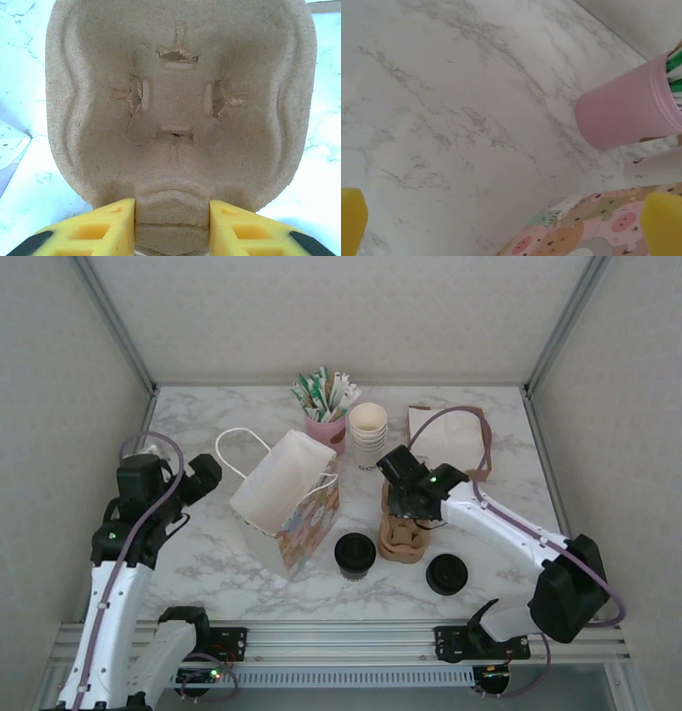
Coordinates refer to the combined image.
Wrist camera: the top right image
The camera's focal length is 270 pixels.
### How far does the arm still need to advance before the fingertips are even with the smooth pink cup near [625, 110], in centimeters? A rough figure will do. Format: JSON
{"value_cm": 28}

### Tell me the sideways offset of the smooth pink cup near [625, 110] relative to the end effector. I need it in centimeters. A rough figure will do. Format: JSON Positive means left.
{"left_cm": -17}

